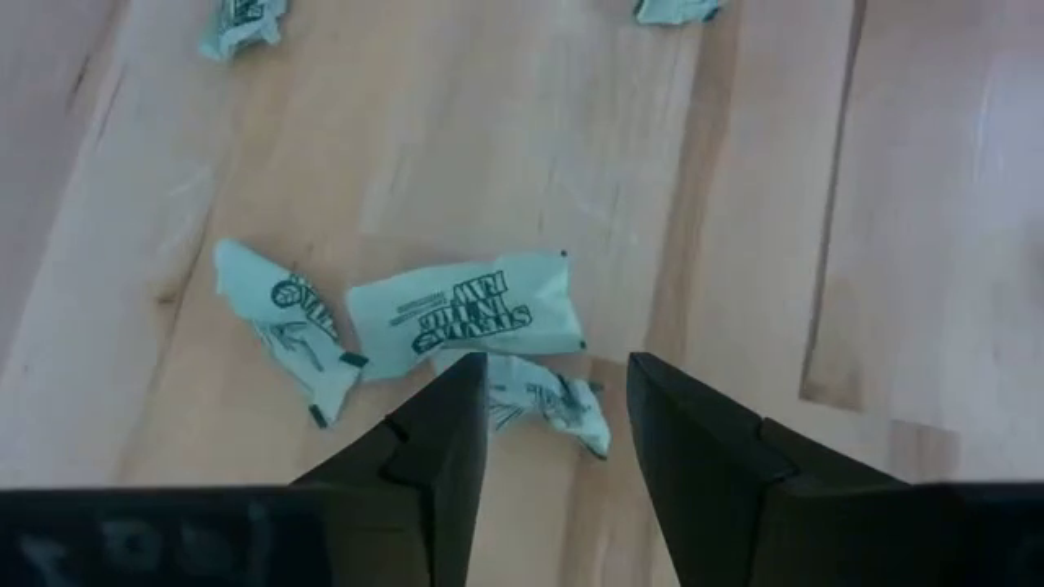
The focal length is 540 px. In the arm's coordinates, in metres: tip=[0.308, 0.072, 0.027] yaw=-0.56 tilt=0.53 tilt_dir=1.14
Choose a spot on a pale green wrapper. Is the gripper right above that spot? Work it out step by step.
Pale green wrapper: at (530, 392)
Spot straight below the gripper: (567, 381)
Error right in the picture ~ -0.009 m
Error up in the picture ~ -0.002 m
Picture right, in the arm's axes = (cos(yaw), sin(yaw)) = (cos(-0.56), sin(-0.56)) = (0.847, -0.531)
Picture up, in the arm's axes = (-sin(yaw), cos(yaw)) = (0.531, 0.847)
Move = error right * picture right + error up * picture up = -0.009 * (0.847, -0.531) + (-0.002) * (0.531, 0.847) = (-0.009, 0.003) m
Target = tip + move = (0.308, 0.072) + (-0.009, 0.003) = (0.299, 0.075) m
Length of the move = sqrt((-0.009)**2 + 0.003**2) = 0.009 m
Lined up (within 0.02 m)? 0.009 < 0.02, so yes
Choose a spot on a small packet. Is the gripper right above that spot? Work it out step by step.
Small packet: at (273, 299)
Spot straight below the gripper: (567, 381)
Error right in the picture ~ -0.079 m
Error up in the picture ~ 0.021 m
Picture right, in the arm's axes = (cos(yaw), sin(yaw)) = (cos(-0.56), sin(-0.56)) = (0.847, -0.531)
Picture up, in the arm's axes = (-sin(yaw), cos(yaw)) = (0.531, 0.847)
Move = error right * picture right + error up * picture up = -0.079 * (0.847, -0.531) + 0.021 * (0.531, 0.847) = (-0.056, 0.060) m
Target = tip + move = (0.308, 0.072) + (-0.056, 0.060) = (0.252, 0.132) m
Length of the move = sqrt((-0.056)**2 + 0.060**2) = 0.082 m
Lined up (within 0.02 m)? 0.082 >= 0.02, so no
